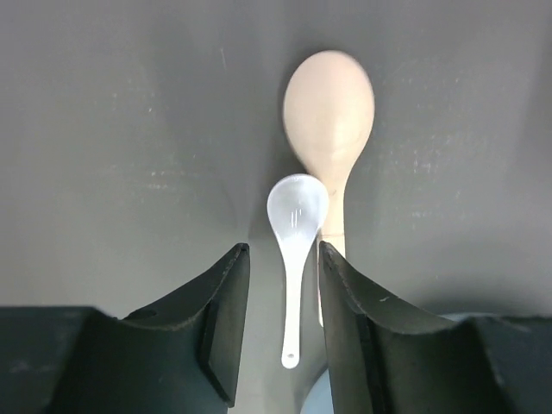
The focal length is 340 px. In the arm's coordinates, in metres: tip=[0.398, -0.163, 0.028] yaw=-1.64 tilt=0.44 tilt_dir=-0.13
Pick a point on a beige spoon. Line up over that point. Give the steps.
Beige spoon: at (329, 101)
Where the gripper would land: (282, 250)
Gap right in the picture ≈ 0.017 m
Gap up in the picture ≈ 0.064 m
Picture right, in the arm's axes = (cos(yaw), sin(yaw)) = (cos(-1.64), sin(-1.64)) = (-0.069, -0.998)
Picture up, in the arm's axes = (-sin(yaw), cos(yaw)) = (0.998, -0.069)
Move = gap right × picture right + gap up × picture up = 0.017 × (-0.069, -0.998) + 0.064 × (0.998, -0.069) = (0.063, -0.021) m
Target = tip + move = (0.398, -0.163) + (0.063, -0.021) = (0.461, -0.184) m
Length of the move = √(0.063² + (-0.021)²) = 0.066 m
Lined up to begin with (within 0.02 m)? 0.066 ≥ 0.02, so no
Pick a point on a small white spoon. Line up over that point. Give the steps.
Small white spoon: at (297, 202)
Where the gripper would land: (282, 250)
Gap right in the picture ≈ 0.007 m
Gap up in the picture ≈ 0.026 m
Picture right, in the arm's axes = (cos(yaw), sin(yaw)) = (cos(-1.64), sin(-1.64)) = (-0.069, -0.998)
Picture up, in the arm's axes = (-sin(yaw), cos(yaw)) = (0.998, -0.069)
Move = gap right × picture right + gap up × picture up = 0.007 × (-0.069, -0.998) + 0.026 × (0.998, -0.069) = (0.025, -0.009) m
Target = tip + move = (0.398, -0.163) + (0.025, -0.009) = (0.423, -0.172) m
Length of the move = √(0.025² + (-0.009)²) = 0.027 m
Lined up to begin with (within 0.02 m)? 0.027 ≥ 0.02, so no
